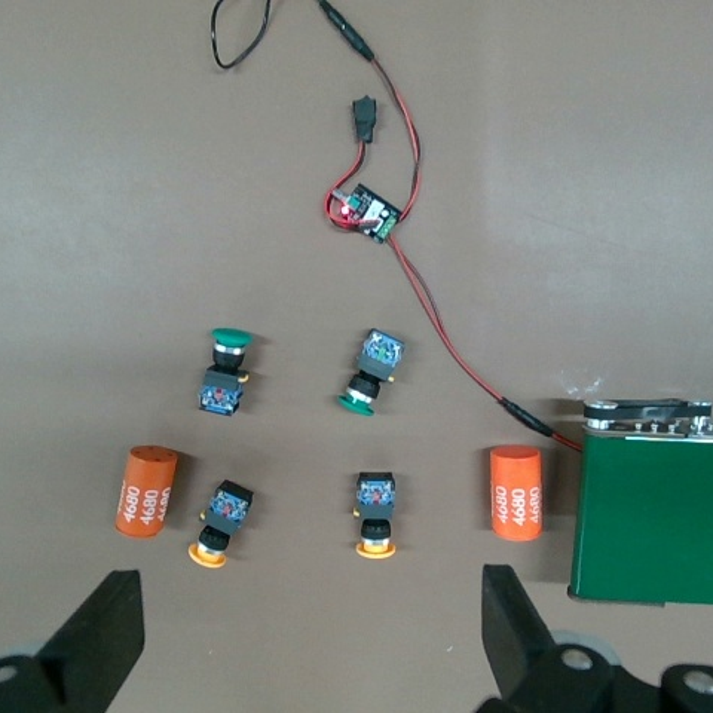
Operator: 1.9 centimetres: is the orange cylinder at (150,464) wider than that?
a) No b) Yes
Robot: b) Yes
Operator: What would the orange cylinder at (150,464) measure tip to tip?
a) 16.9 centimetres b) 8.8 centimetres
Robot: b) 8.8 centimetres
